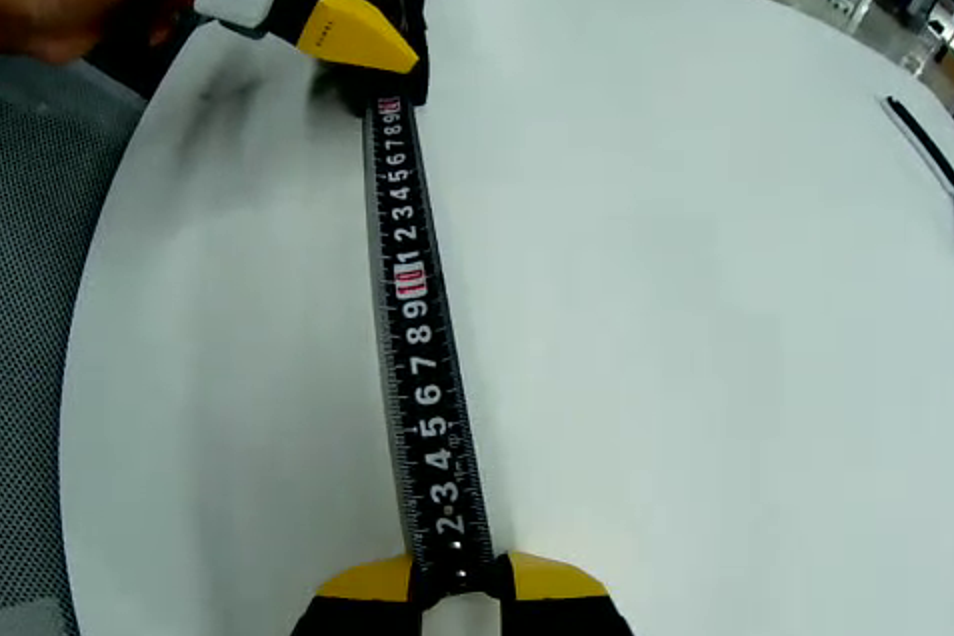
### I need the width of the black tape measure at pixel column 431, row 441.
About 2.1 centimeters.

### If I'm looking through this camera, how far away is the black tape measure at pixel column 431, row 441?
About 11.4 centimeters.

